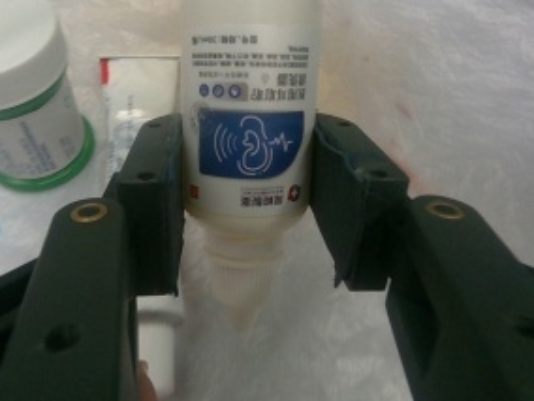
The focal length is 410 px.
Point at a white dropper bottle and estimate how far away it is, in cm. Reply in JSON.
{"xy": [249, 19], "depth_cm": 8.3}
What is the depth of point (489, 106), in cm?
17.7
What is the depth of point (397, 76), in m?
0.18
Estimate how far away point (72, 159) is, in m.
0.14
